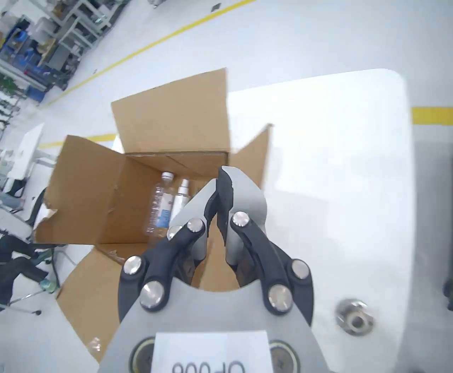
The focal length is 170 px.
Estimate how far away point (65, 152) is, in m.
0.330
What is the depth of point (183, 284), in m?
0.062
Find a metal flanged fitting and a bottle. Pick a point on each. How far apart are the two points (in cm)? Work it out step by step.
Metal flanged fitting: at (354, 319), depth ≈ 25.0 cm
Bottle: at (162, 202), depth ≈ 45.9 cm
Gap across the image ≈ 41.3 cm
Depth gap = 45.9 - 25.0 = 20.9 cm
Total distance = √(gap across the image² + depth gap²) = √(41.3² + 20.9²) = 46.3 cm
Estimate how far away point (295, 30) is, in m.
1.223
